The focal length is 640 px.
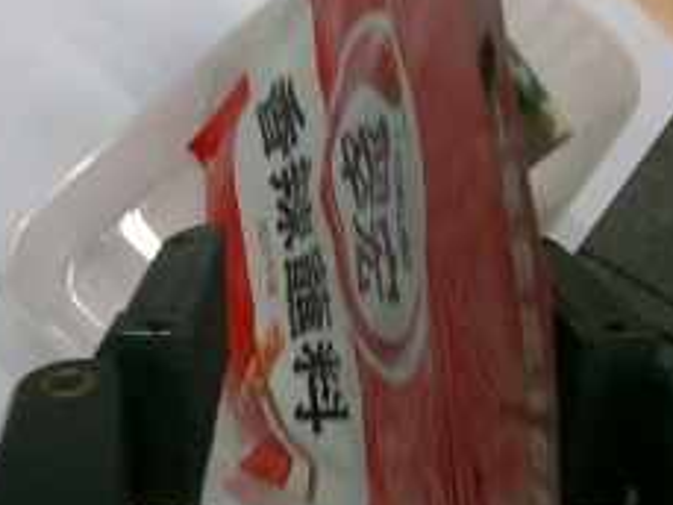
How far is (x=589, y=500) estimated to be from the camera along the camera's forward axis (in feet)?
0.255

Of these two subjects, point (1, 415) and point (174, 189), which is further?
point (174, 189)

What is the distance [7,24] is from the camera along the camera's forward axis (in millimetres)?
291

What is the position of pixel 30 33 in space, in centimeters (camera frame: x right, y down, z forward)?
(-14.6, -10.5, 29.3)

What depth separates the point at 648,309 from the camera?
1.111 metres

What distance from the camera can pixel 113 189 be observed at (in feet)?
0.933

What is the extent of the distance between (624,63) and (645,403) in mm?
232

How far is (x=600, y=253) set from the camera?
3.640 feet

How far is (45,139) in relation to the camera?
28.2 cm

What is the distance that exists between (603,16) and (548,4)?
14.7 centimetres

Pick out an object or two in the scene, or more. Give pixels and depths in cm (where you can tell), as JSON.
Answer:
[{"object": "packet", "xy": [380, 218]}, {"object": "tray", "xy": [104, 245], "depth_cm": 27.7}]

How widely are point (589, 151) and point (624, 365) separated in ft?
0.694

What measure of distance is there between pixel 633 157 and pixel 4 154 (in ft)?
1.092

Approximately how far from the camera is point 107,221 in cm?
28.0

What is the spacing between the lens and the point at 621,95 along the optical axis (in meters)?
0.272

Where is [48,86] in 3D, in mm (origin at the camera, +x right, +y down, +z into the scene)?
(-135, -78, 288)

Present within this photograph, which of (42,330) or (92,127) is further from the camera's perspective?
(92,127)

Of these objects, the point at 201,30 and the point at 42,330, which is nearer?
the point at 42,330
